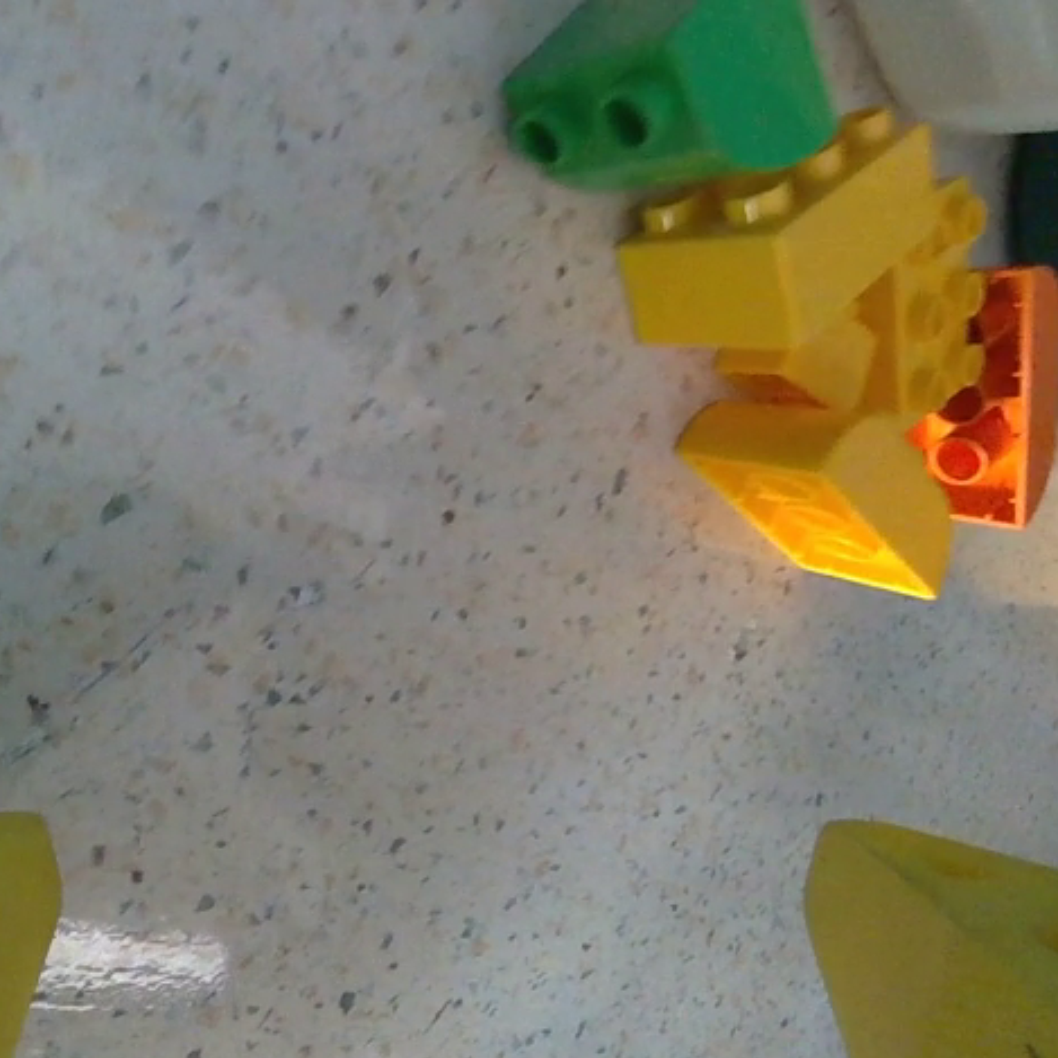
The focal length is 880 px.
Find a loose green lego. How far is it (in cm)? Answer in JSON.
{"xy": [677, 91], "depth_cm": 11.2}
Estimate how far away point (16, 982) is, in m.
0.09
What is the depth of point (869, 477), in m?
0.16
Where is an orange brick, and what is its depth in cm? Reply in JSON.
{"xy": [1000, 407], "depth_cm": 20.4}
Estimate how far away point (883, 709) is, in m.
0.26
